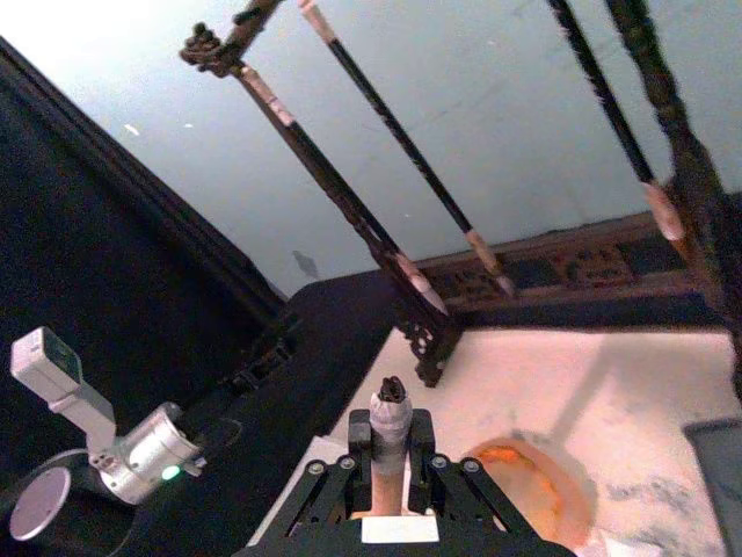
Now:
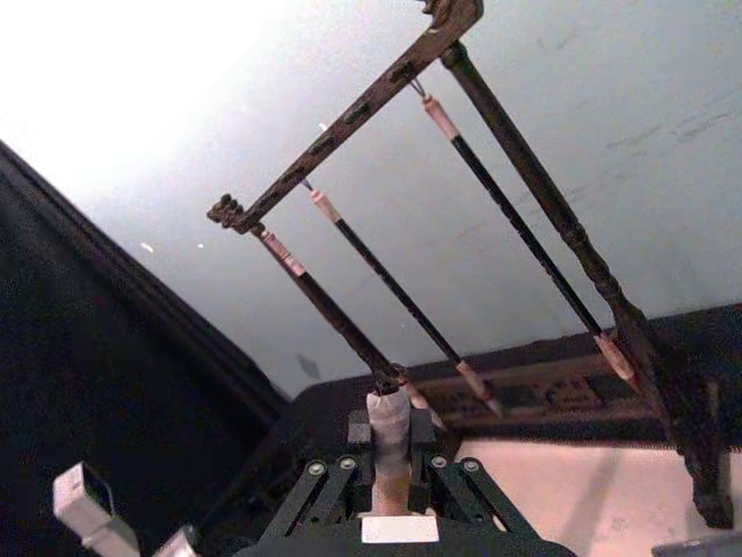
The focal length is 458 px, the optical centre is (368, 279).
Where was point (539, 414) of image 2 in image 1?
[556, 294]
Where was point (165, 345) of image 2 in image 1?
[156, 238]
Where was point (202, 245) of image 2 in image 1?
[190, 125]
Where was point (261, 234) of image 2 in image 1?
[241, 73]
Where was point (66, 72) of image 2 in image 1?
out of view
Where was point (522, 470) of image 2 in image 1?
[528, 358]
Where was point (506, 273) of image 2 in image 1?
[527, 148]
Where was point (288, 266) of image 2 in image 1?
[273, 112]
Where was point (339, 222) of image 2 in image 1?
[333, 42]
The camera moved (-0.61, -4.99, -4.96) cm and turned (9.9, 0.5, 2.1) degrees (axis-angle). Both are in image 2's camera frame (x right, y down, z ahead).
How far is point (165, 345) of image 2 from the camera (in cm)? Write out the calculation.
Same point in image 1: (156, 238)
Lens distortion: small
With the camera's turn undone = (156, 238) rotated by (-9.9, -0.5, -2.1) degrees = (151, 325)
Parallax in y = 325 − 345 = -20 px
Pixels from centre = 325 − 279 = 46 px
Depth = (focal length × move down − pixels from centre × move ahead) / parallax = (458 × (-4.99) − 46 × (-4.96)) / (-20) = (-2285.42 − (-228.16)) / (-20) = -2057.26 / (-20) = 102.9 cm
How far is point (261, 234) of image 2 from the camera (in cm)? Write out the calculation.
Same point in image 1: (241, 73)
Lens distortion: small
With the camera's turn undone = (241, 73) rotated by (-9.9, -0.5, -2.1) degrees = (239, 166)
Parallax in y = 166 − 234 = -68 px
Pixels from centre = 166 − 279 = -113 px
Depth = (focal length × move down − pixels from centre × move ahead) / parallax = (458 × (-4.99) − (-113) × (-4.96)) / (-68) = (-2285.42 − 560.48) / (-68) = -2845.9 / (-68) = 41.9 cm
